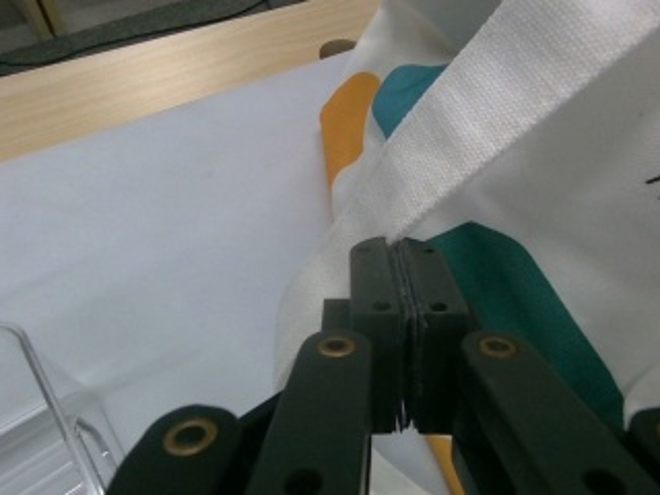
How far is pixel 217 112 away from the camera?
30.8 cm

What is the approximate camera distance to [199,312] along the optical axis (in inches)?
9.20

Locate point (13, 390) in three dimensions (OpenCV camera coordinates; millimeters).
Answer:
(-141, 64, 203)

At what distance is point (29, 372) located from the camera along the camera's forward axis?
20.8 cm

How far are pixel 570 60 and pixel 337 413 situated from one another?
0.07m

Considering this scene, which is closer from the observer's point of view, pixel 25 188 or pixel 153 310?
pixel 153 310

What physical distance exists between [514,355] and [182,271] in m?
0.21

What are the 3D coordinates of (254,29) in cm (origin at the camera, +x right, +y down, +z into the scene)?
(-6.5, -18.7, 38.4)

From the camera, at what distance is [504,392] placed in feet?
0.20

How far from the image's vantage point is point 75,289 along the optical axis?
0.23 meters

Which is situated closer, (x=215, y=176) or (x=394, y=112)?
(x=394, y=112)

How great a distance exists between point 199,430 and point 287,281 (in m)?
0.19

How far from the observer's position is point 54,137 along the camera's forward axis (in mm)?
296

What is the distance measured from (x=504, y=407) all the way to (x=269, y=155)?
0.845ft

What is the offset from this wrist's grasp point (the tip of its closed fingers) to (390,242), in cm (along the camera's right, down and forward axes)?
(0.1, -0.8, 0.6)

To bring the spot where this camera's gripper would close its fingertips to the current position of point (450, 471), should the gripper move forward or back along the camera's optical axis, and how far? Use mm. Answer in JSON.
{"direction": "forward", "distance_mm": 90}

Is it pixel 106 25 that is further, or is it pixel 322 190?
pixel 106 25

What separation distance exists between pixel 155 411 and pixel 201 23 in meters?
1.37

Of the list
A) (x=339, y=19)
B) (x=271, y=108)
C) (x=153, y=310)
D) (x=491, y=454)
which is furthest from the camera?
(x=339, y=19)

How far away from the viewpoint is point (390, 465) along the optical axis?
0.681 ft

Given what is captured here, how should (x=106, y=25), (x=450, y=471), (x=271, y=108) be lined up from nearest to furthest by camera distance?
(x=450, y=471) → (x=271, y=108) → (x=106, y=25)

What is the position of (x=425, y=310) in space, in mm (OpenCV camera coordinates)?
(17, 11, 79)

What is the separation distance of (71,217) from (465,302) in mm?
241

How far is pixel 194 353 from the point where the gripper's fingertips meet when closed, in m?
0.14

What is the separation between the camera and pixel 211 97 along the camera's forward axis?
31.4 cm

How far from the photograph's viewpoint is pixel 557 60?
0.08 m

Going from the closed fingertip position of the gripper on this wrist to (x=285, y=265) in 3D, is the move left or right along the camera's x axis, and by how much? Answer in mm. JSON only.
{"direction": "left", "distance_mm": 40}
